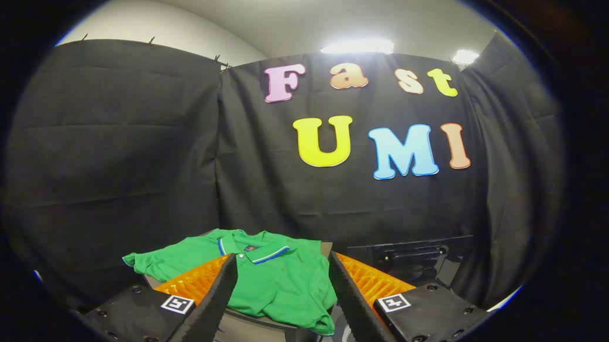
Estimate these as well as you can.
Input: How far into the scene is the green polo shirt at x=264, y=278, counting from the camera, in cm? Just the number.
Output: 26.8
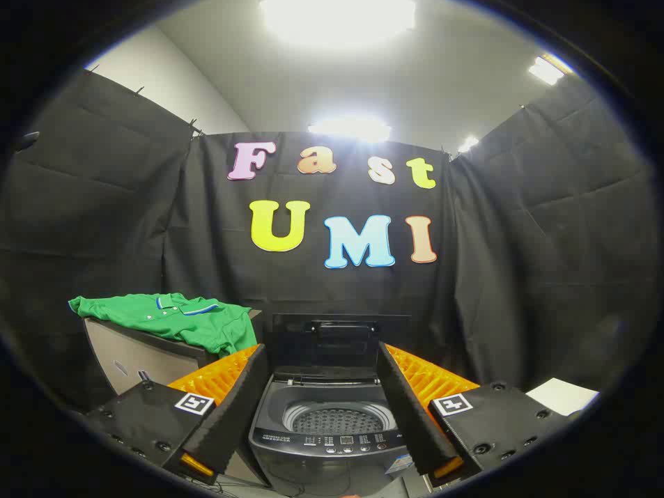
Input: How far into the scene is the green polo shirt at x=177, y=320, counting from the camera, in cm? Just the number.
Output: 34.1
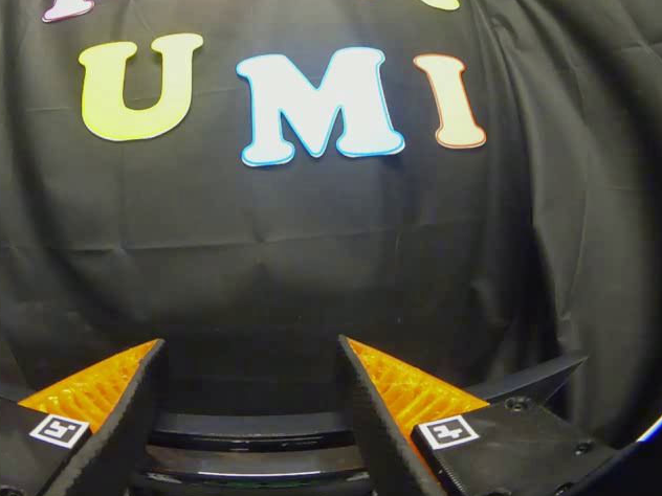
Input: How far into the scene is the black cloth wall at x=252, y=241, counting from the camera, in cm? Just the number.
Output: 72.2
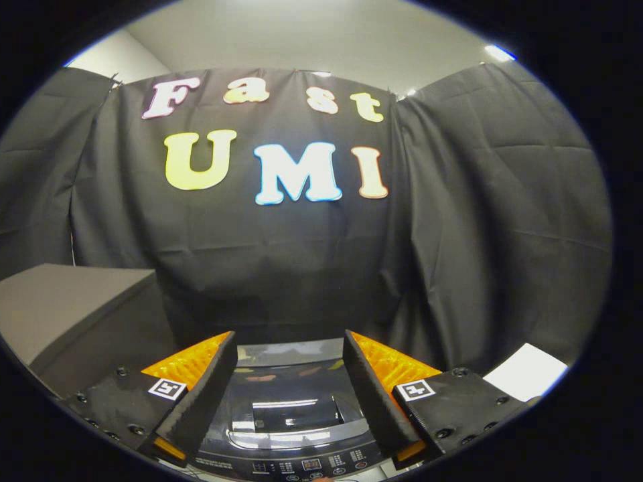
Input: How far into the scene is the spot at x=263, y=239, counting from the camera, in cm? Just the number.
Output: 86.2
